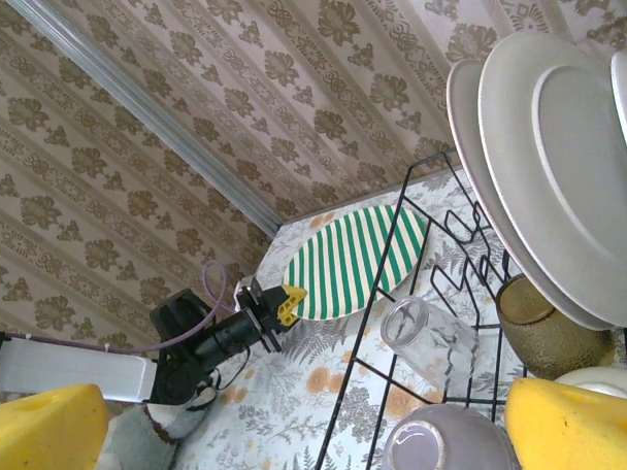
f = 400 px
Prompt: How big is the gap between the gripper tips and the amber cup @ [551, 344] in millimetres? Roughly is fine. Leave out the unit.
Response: 280

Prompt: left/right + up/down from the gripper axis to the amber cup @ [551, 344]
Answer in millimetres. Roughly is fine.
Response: right by 188, then down by 121

